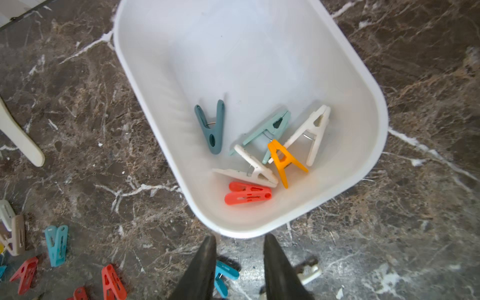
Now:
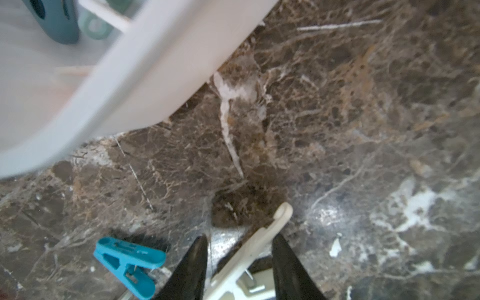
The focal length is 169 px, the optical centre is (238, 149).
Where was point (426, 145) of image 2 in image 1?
[394, 247]
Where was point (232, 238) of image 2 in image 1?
hidden
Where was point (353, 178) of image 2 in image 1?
[353, 255]
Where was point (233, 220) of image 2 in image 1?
hidden
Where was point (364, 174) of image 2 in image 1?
[359, 255]
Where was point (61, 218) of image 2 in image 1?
[181, 236]
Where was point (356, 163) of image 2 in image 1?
[356, 248]
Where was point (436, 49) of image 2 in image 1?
[401, 201]
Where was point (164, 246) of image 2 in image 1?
[238, 268]
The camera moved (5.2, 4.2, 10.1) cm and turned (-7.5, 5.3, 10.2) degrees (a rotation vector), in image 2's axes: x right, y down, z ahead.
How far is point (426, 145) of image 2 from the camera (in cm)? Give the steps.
Same point in image 1: (394, 247)
Lens distortion: small, but non-square pixels can throw off triangulation
Depth ≈ 8.7 cm
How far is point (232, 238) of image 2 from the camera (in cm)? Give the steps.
Same point in image 1: hidden, so can't triangulate
Depth ≈ 10.8 cm
